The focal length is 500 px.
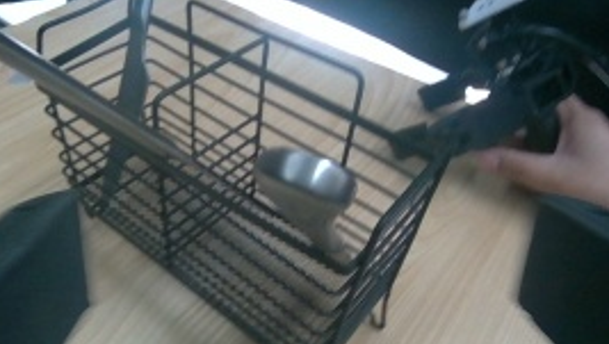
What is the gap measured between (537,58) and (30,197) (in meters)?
0.369

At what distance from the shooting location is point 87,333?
0.275 metres

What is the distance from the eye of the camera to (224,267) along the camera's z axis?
321 millimetres

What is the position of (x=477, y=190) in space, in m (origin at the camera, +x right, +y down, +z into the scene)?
(0.136, 0.015, 0.406)

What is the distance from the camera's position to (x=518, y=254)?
0.362 m

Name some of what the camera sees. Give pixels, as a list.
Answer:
- spoon (304, 192)

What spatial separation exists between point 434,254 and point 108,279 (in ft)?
0.726

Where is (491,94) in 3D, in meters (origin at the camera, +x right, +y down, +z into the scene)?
(0.130, -0.054, 0.366)

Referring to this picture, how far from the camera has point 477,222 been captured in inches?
14.94

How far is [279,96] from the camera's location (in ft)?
1.557

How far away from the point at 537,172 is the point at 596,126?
4.8cm

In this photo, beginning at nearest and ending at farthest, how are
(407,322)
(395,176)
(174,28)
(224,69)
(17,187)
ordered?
1. (174,28)
2. (407,322)
3. (17,187)
4. (395,176)
5. (224,69)

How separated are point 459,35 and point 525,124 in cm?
96.9

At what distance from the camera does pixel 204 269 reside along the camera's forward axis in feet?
1.041

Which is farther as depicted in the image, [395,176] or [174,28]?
[395,176]

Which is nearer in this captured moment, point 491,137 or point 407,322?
point 407,322

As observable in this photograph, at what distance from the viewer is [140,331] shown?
28.1 cm

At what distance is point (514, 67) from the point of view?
1.169 ft
